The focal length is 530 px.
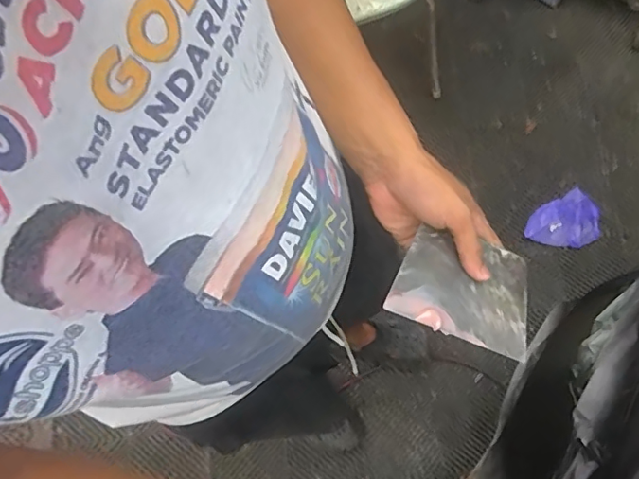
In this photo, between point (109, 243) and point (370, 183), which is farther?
point (370, 183)

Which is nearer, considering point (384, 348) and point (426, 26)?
point (384, 348)

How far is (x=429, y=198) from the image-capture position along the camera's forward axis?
1.446 feet

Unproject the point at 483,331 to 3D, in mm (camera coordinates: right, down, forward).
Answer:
(146, 82, 443)

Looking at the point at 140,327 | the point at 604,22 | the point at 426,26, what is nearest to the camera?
the point at 140,327

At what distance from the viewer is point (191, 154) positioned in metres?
0.305

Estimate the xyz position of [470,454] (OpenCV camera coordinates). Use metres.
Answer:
(0.389, 0.559, 1.261)

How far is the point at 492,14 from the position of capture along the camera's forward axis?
70.58 inches

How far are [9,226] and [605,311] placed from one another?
665 millimetres

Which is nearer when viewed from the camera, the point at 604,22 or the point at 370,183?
the point at 370,183

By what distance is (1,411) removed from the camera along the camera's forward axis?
0.279m

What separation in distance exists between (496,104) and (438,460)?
110.3 cm

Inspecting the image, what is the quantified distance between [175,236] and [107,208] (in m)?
0.048

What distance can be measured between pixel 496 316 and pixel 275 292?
0.663 ft

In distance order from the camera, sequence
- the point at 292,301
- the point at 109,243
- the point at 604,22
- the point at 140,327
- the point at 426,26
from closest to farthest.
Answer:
the point at 109,243 < the point at 140,327 < the point at 292,301 < the point at 426,26 < the point at 604,22

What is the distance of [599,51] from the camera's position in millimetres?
1637

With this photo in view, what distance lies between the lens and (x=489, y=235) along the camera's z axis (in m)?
0.478

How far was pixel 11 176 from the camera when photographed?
0.233 metres

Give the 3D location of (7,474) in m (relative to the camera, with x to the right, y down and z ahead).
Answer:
(-0.182, 0.144, 0.344)

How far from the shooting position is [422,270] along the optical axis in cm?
44.8

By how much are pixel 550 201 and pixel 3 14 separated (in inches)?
57.31

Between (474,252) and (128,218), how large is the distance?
10.83 inches

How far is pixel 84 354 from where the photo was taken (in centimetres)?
30.4
